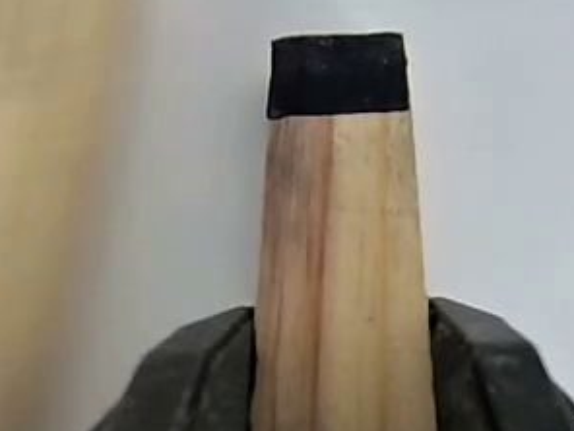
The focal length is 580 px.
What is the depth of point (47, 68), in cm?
10.9
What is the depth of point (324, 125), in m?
0.106
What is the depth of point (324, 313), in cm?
9.2
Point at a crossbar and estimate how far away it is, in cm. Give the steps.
Location: (334, 325)
Edge pixels: (256, 352), (429, 352)
Span in pixels = 429 − 256 = 173 px
Physical span ≈ 2.6 cm
Distance from the camera = focal length × physical span / span in pixels = 580 × 2.6 / 173 = 8.7 cm
